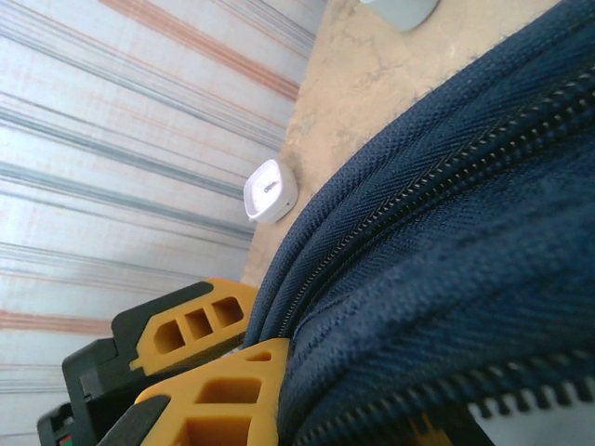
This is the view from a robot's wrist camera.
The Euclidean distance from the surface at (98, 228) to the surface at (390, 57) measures 20.4 inches.
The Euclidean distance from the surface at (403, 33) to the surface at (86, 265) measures 23.4 inches.
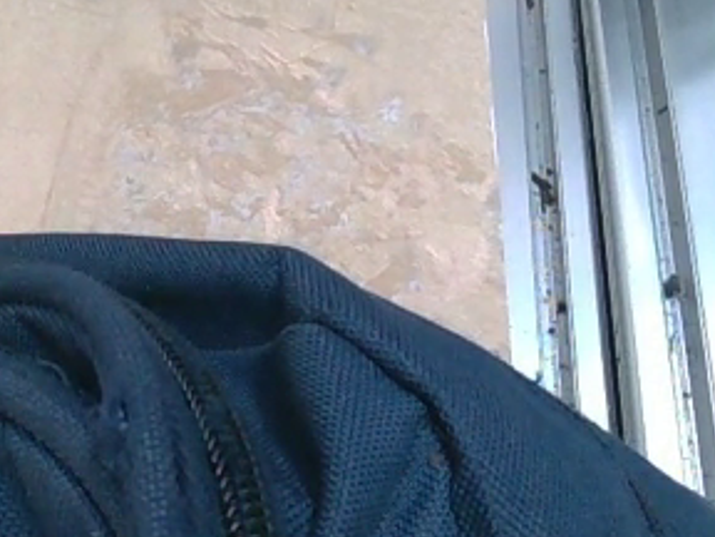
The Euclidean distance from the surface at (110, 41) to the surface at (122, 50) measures 0.3 inches.
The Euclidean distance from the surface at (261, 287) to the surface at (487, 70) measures 7.7 inches.
